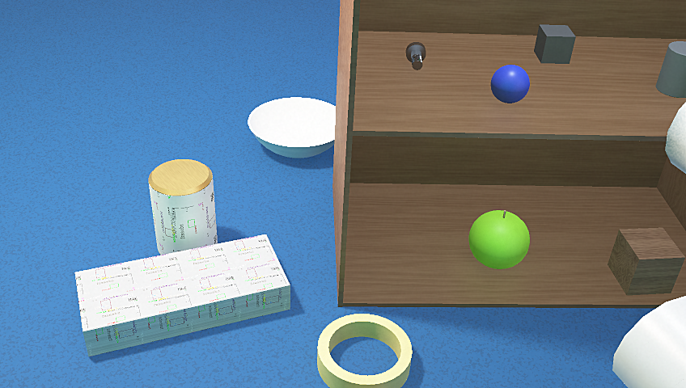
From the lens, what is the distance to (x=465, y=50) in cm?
87.9

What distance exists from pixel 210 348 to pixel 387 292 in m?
0.21

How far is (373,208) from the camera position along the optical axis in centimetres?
99.9

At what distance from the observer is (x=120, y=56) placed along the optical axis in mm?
1363

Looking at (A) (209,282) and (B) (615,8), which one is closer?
(A) (209,282)

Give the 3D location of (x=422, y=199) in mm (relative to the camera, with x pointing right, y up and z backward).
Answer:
(111, -7, -1022)

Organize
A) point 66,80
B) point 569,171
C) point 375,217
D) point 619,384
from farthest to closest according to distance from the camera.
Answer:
point 66,80
point 569,171
point 375,217
point 619,384

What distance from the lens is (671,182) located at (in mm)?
1029

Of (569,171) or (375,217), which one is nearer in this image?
(375,217)

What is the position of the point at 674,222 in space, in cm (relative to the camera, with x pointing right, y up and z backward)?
(45.1, -3.9, -100.2)

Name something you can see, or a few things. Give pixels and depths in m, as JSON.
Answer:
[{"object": "cube", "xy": [554, 44], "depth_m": 0.845}, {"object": "ball", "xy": [510, 83], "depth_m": 0.747}]

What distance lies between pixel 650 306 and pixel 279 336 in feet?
1.44

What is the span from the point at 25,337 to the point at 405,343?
1.339 ft

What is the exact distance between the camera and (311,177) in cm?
106.5

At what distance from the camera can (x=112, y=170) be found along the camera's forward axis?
105.8 cm

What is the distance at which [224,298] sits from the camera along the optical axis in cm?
79.7

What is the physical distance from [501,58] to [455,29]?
83 mm

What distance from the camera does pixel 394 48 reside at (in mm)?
875
